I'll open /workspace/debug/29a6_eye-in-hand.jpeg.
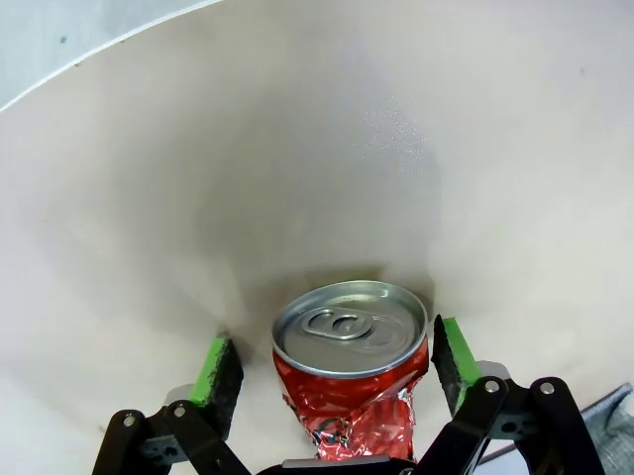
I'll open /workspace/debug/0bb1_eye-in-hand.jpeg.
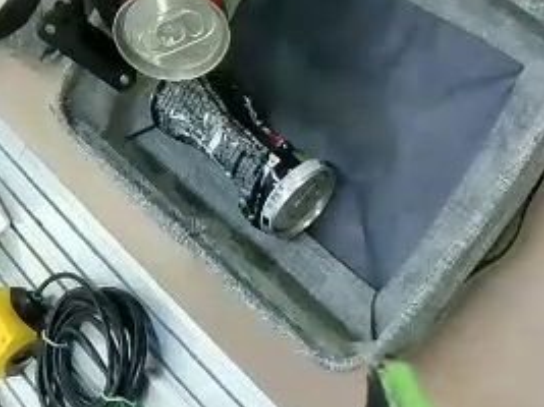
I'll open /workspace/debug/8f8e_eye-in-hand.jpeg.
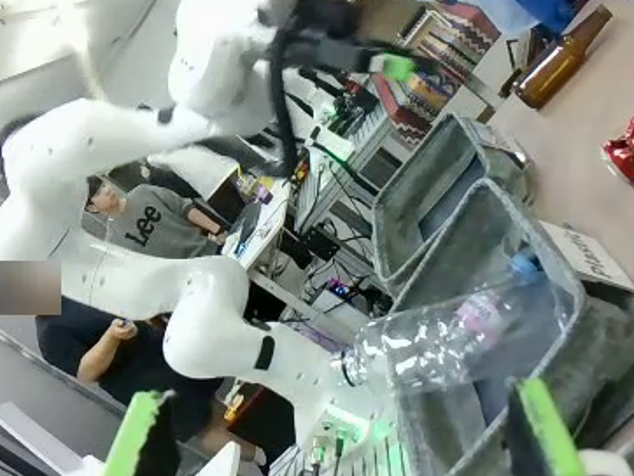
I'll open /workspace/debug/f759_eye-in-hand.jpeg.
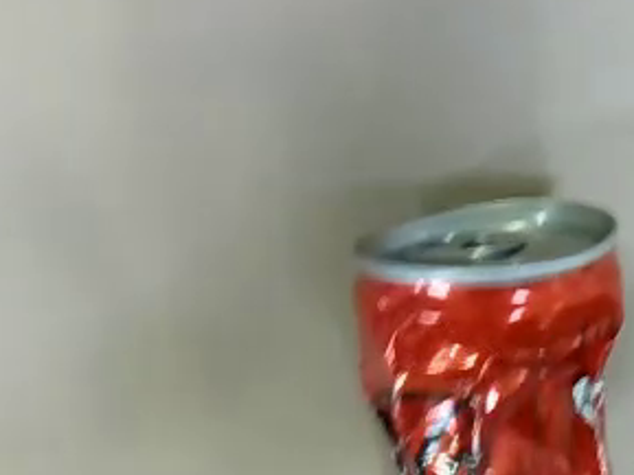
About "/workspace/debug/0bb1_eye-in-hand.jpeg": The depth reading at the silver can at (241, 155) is 18 inches.
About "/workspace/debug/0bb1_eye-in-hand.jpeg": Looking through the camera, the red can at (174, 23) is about 13 inches away.
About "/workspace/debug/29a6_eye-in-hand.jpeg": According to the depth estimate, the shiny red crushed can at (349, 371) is 4 inches from the camera.
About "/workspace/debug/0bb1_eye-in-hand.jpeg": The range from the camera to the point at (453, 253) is 14 inches.
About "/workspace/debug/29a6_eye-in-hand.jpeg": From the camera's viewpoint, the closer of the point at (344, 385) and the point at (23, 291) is the point at (344, 385).
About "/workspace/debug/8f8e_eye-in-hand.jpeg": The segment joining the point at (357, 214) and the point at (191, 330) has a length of 71 inches.
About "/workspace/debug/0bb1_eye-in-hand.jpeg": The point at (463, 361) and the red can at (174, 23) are 10 inches apart.
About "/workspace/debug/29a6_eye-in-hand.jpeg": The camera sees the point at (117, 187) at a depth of 5 inches.
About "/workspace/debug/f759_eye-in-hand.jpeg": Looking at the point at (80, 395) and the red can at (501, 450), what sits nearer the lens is the red can at (501, 450).
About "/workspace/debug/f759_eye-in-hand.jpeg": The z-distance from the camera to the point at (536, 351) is 5 inches.
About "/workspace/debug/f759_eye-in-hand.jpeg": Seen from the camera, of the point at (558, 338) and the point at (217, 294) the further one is the point at (217, 294).
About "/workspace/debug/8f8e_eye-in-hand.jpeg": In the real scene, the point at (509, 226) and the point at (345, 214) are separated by 82 inches, point to point.
